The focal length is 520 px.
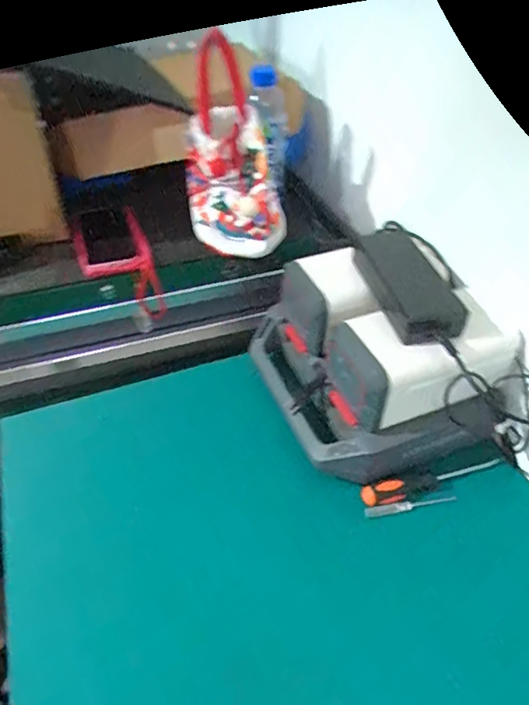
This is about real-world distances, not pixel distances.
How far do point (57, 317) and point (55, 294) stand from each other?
3.3cm

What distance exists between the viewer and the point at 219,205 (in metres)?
0.763

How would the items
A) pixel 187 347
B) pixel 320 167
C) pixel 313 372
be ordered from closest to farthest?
pixel 313 372 < pixel 187 347 < pixel 320 167

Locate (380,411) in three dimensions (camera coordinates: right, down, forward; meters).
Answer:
(0.125, 0.063, 0.564)

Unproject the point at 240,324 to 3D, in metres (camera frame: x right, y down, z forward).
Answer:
(-0.039, -0.047, 0.869)

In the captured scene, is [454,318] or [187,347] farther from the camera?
[187,347]

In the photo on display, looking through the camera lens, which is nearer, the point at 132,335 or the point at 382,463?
the point at 382,463

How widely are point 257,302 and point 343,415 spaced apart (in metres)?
0.278

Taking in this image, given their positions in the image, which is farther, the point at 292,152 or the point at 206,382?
the point at 292,152

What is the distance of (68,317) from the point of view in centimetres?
74.0

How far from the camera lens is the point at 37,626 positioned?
701 millimetres

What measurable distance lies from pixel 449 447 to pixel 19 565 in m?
0.569

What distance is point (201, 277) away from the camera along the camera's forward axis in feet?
2.484

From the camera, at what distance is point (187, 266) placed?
763 millimetres

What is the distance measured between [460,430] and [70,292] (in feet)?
1.774

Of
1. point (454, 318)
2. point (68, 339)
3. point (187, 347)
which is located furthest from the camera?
point (187, 347)

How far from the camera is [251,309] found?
850 millimetres

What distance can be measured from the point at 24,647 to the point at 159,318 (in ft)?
1.558

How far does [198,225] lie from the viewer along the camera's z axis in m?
0.799

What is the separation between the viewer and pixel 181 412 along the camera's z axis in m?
0.767

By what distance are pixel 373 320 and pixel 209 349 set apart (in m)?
0.372

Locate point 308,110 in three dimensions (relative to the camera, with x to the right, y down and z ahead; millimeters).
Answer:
(74, -405, 879)

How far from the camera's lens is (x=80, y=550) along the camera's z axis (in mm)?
729
